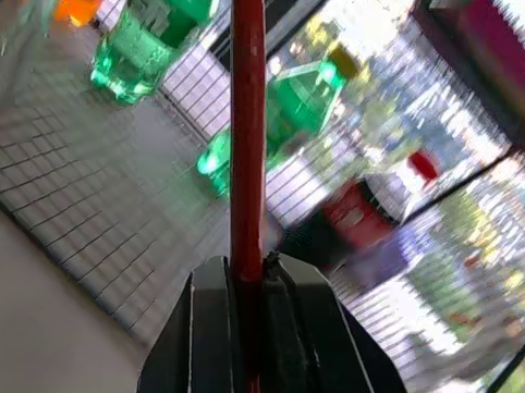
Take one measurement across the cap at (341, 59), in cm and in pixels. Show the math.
Actual size ≈ 2.7 cm
Opposite edges: (332, 50), (356, 74)
Size in pixels = √((356 − 332)² + (74 − 50)²) = 34 px
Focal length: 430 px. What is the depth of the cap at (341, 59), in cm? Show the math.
Depth = focal length × actual size / size in pixels = 430 × 2.7 / 34 = 34.1 cm
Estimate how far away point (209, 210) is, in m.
0.395
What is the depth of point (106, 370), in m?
0.211
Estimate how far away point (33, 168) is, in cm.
25.5
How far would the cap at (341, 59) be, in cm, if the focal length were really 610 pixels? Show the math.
Depth = focal length × actual size / size in pixels = 610 × 2.7 / 34 = 48.4 cm
